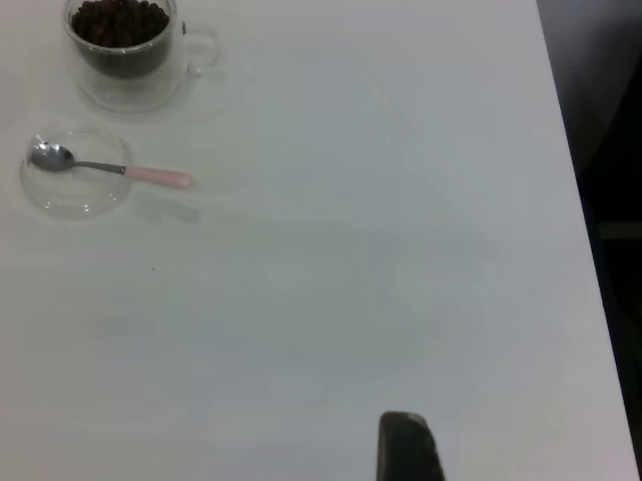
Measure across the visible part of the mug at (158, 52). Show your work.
Actual size: about 13.4 cm
Opposite edges: (66, 52), (217, 52)
Size in pixels = 217 - 66 = 151 px
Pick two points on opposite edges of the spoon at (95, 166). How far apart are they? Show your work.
Actual size: about 12.9 cm
Opposite edges: (31, 152), (187, 187)
Size in pixels = sqrt((187 - 31)^2 + (187 - 152)^2) = 160 px
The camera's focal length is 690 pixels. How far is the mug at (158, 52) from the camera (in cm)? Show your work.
Distance from the camera = focal length * actual size / size in pixels = 690 * 13.4 / 151 = 61.2 cm
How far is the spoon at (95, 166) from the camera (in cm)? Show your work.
Distance from the camera = focal length * actual size / size in pixels = 690 * 12.9 / 160 = 55.6 cm
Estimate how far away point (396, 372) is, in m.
0.492
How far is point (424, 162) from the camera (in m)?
0.583
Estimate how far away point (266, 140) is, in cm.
58.6
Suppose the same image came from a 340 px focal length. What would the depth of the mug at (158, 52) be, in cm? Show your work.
Distance from the camera = focal length * actual size / size in pixels = 340 * 13.4 / 151 = 30.2 cm
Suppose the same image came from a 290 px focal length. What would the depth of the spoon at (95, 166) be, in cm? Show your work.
Distance from the camera = focal length * actual size / size in pixels = 290 * 12.9 / 160 = 23.4 cm
